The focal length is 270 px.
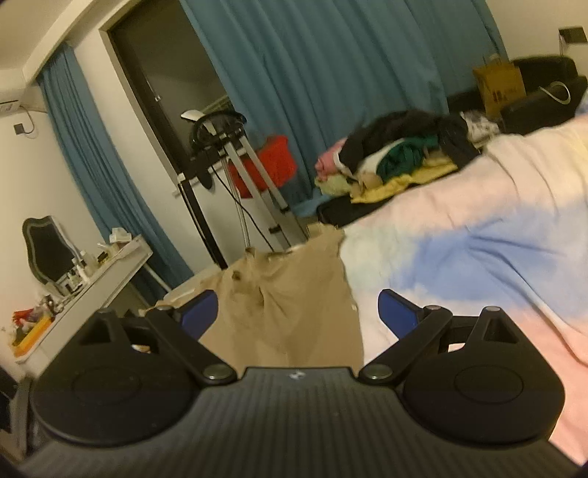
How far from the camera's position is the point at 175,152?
1740mm

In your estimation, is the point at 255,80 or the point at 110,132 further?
the point at 110,132

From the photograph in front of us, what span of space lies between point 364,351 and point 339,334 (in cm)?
4.4

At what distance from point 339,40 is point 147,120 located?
1372mm

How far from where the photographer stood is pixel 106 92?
4.637ft

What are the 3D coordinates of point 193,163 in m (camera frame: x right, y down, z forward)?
(-0.712, -0.447, 1.722)

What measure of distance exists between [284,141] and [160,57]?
1.301 m

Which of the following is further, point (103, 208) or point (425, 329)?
point (103, 208)

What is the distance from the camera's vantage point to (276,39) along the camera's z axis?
3.957 ft

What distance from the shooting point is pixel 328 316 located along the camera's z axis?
36.4 centimetres

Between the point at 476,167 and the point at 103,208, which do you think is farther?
the point at 103,208

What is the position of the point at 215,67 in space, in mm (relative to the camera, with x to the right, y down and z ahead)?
(-441, -861, 1221)

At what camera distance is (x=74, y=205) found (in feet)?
5.089

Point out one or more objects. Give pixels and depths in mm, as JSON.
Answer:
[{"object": "pastel bed", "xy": [477, 239], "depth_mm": 350}]

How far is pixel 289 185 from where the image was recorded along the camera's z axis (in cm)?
147.8

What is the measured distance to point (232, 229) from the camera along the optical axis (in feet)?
5.827

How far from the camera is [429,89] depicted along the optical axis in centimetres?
121.4
